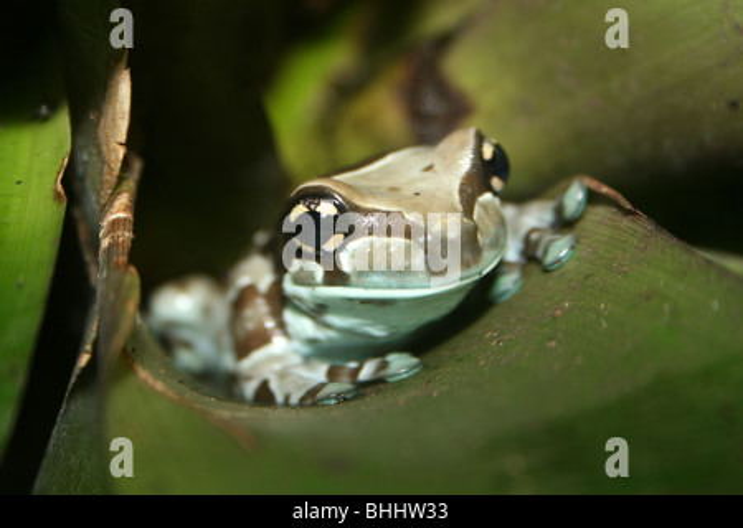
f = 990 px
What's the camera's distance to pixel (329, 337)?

0.11 m

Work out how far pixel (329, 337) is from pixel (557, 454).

0.04 m

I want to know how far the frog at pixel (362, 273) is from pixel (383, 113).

0.03 m

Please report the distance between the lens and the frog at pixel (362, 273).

0.10 m

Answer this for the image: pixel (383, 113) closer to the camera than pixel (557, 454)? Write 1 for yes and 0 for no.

0

